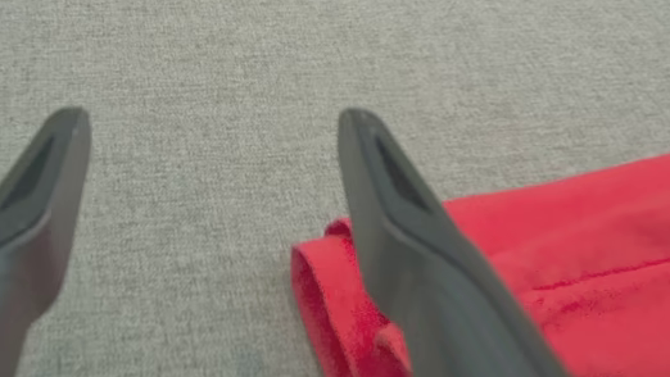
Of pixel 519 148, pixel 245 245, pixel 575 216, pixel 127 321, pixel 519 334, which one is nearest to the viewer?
pixel 519 334

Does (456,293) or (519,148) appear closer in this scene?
(456,293)

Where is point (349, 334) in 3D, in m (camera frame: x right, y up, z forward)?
(0.003, -0.034, 0.160)

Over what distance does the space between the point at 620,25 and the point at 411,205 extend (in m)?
0.235

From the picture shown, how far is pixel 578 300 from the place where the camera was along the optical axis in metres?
0.182

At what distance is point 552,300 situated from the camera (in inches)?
7.15

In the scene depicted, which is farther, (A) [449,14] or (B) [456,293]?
(A) [449,14]

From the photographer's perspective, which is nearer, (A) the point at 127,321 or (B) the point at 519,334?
(B) the point at 519,334

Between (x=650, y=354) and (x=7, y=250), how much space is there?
0.153 metres

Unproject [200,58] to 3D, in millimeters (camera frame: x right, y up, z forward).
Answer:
(-46, 45, 212)

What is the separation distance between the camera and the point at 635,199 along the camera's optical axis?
0.708 ft

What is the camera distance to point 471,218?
198 millimetres

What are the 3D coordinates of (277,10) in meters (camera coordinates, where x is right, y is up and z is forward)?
(-0.021, 0.069, 0.236)

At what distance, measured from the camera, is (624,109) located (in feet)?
0.832

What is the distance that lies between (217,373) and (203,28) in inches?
4.78

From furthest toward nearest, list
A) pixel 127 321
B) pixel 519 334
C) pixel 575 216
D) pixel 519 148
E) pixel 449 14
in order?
pixel 449 14, pixel 519 148, pixel 575 216, pixel 127 321, pixel 519 334

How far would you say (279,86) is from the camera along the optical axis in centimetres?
21.5

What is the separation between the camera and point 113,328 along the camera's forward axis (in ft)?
0.518

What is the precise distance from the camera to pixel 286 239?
18.5 cm

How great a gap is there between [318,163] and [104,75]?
0.077 m

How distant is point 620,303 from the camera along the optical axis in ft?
0.605

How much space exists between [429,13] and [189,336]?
6.41 inches

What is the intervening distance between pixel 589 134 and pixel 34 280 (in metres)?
0.210
